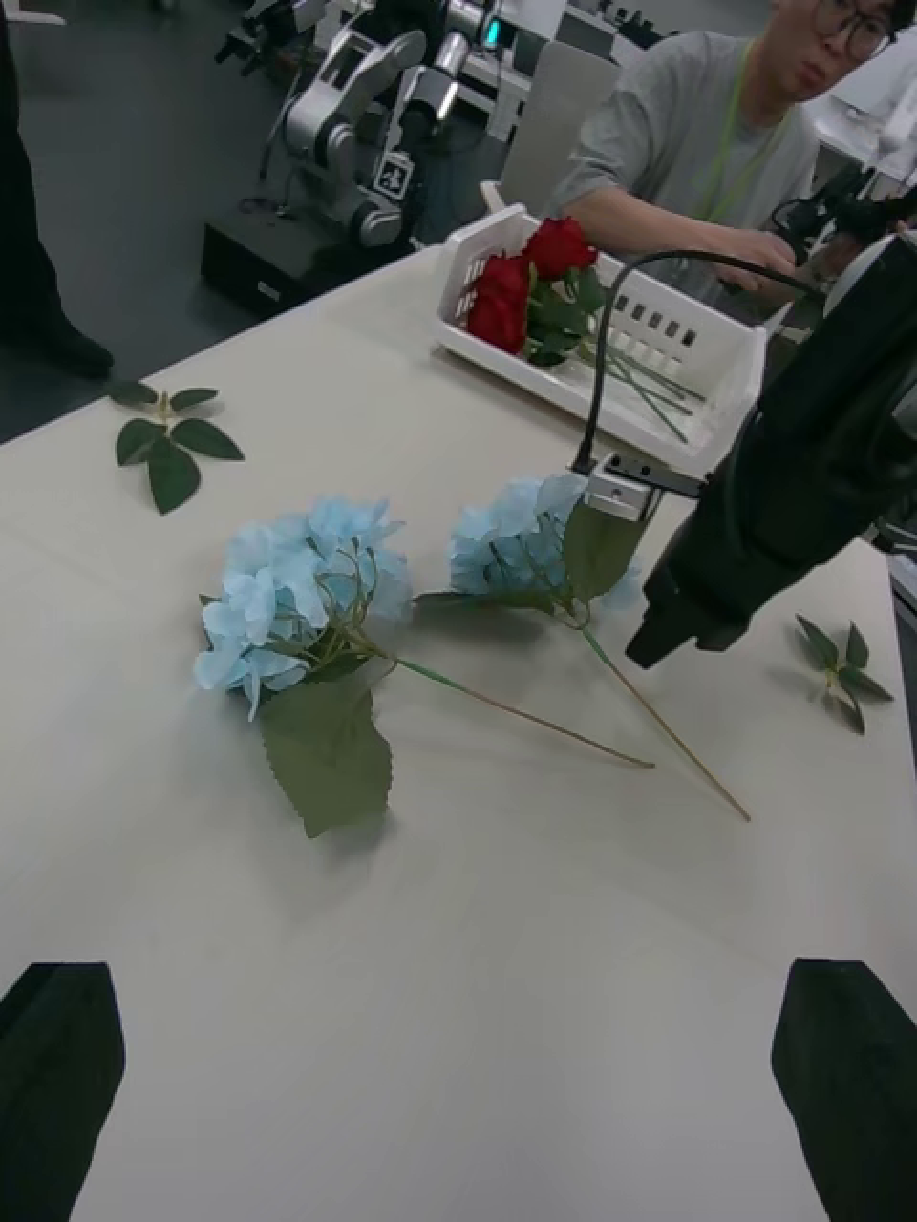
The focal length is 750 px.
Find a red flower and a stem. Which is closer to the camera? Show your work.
Red flower: at (554, 249), depth ≈ 87.1 cm
Stem: at (587, 634), depth ≈ 58.3 cm
Compare the depths: 58.3 < 87.1
Closer: stem
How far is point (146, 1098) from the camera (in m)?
0.30
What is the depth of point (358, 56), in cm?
200.1
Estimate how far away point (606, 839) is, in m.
0.46
